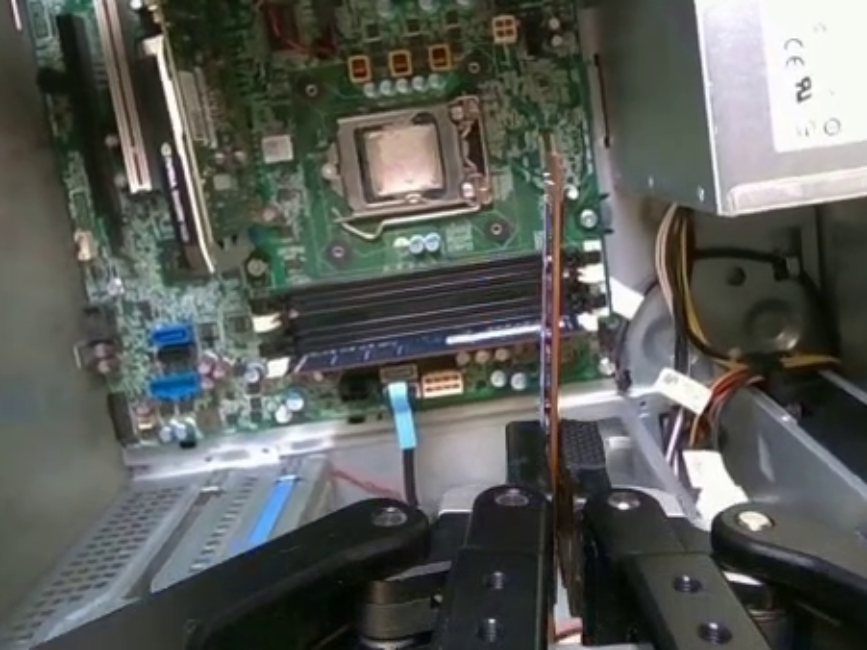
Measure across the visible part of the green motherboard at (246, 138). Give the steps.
Real span ≈ 24.6 cm
Opposite edges: (61, 165), (588, 89)
Span in pixels = √((588 - 61)² + (165 - 89)²) = 532 px
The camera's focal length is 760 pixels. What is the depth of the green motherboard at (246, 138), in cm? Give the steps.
Distance from the camera = focal length × real span / span in pixels = 760 × 24.6 / 532 = 35.1 cm
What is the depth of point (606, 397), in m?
0.379
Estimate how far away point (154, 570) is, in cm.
28.7
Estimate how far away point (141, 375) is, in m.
0.362
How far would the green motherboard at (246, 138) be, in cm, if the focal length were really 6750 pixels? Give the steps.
Distance from the camera = focal length × real span / span in pixels = 6750 × 24.6 / 532 = 312.1 cm
